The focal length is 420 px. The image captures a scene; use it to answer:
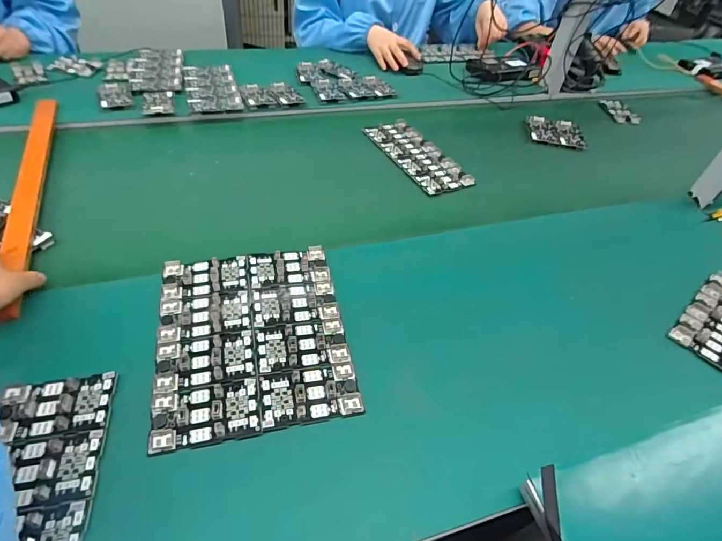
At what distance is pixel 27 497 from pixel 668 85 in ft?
4.75

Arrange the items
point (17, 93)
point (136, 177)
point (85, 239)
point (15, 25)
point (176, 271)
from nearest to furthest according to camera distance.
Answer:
point (176, 271) < point (85, 239) < point (136, 177) < point (17, 93) < point (15, 25)

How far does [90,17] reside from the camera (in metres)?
1.51

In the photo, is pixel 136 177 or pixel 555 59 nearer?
pixel 136 177

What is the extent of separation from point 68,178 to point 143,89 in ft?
0.96

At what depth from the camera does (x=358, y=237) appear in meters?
0.69

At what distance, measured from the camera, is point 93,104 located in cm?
75.8

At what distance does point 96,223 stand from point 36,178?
117mm

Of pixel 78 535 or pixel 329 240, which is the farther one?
pixel 329 240

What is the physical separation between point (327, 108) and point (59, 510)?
734 millimetres

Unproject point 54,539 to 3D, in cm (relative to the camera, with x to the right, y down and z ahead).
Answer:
(-23.2, 20.4, 31.4)

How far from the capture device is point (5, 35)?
2.800 ft

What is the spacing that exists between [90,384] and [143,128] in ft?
1.62

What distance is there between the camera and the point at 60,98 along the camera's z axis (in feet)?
2.49

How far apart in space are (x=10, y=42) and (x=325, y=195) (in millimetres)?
775

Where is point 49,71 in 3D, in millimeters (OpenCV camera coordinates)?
(-631, -402, 839)

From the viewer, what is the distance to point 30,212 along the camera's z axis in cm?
54.1

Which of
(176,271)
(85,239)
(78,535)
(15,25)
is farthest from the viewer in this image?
(15,25)

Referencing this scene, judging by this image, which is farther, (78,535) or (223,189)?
(223,189)

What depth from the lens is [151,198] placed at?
62.4 centimetres

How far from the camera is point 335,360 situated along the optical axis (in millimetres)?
446

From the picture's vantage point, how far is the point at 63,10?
986 mm

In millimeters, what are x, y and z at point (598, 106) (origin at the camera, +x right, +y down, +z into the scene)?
(551, -382, 992)
